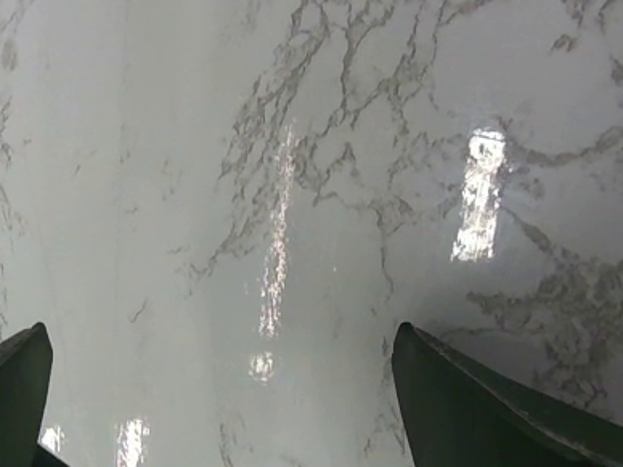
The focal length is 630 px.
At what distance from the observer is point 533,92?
0.446 feet

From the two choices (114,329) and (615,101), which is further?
(114,329)

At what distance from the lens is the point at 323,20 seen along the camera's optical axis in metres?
0.164

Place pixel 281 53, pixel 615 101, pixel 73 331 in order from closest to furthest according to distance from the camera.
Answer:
pixel 615 101 → pixel 281 53 → pixel 73 331

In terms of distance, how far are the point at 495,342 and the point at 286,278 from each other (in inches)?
2.31

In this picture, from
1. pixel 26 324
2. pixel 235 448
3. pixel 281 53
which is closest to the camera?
pixel 281 53

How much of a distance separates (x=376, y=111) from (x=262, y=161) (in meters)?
0.038

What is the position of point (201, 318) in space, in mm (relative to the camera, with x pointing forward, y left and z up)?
(198, 35, -27)

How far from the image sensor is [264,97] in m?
0.177

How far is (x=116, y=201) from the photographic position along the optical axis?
218 millimetres

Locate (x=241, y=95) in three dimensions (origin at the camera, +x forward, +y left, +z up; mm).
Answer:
(181, 20, 40)

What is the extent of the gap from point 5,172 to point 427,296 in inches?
7.88

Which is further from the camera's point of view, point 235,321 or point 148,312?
point 148,312

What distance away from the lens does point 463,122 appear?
0.475 feet

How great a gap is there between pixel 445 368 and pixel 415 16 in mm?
81

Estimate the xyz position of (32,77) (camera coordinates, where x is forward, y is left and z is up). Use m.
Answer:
(0.244, 0.113, 0.063)

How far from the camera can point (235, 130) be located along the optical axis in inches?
7.24

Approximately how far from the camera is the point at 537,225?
5.41 inches

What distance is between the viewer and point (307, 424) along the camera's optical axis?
0.176m

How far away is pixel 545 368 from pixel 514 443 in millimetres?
50

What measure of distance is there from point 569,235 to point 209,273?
104mm

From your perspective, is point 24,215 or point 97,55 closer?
point 97,55

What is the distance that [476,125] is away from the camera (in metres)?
0.143
